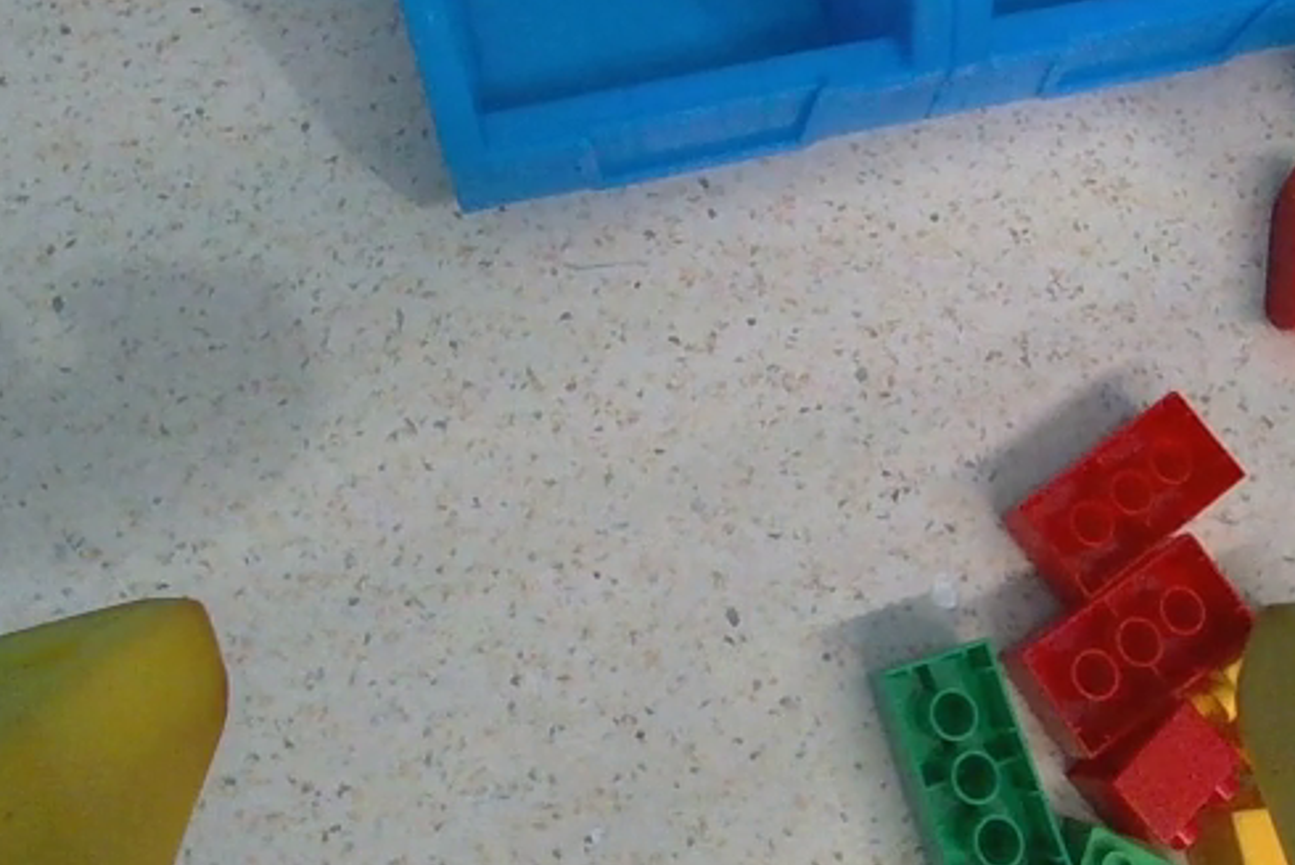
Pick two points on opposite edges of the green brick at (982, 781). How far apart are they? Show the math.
Physical span ~ 3.3 cm
Opposite edges: (913, 805), (1030, 765)
Span in pixels = sqrt((1030 - 913)**2 + (805 - 765)**2) = 124 px
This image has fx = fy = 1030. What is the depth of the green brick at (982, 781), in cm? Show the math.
Distance from the camera = focal length * physical span / span in pixels = 1030 * 3.3 / 124 = 27.4 cm
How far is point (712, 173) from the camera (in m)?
0.355
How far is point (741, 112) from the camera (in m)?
0.307
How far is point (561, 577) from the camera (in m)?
0.302
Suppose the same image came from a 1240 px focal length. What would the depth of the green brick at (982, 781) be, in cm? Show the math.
Distance from the camera = focal length * physical span / span in pixels = 1240 * 3.3 / 124 = 33.0 cm
